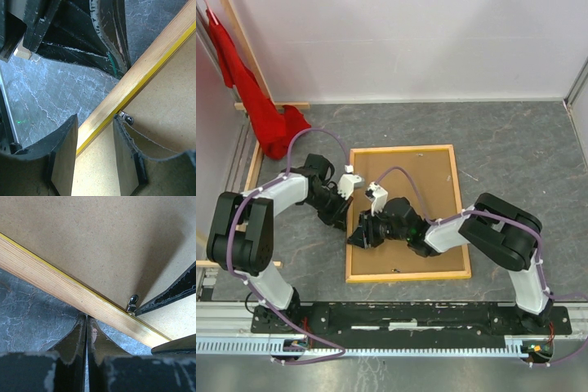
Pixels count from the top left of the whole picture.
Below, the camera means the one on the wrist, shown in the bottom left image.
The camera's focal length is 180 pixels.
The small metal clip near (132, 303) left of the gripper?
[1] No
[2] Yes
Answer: 1
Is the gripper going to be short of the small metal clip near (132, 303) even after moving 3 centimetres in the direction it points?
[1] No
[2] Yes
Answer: 1
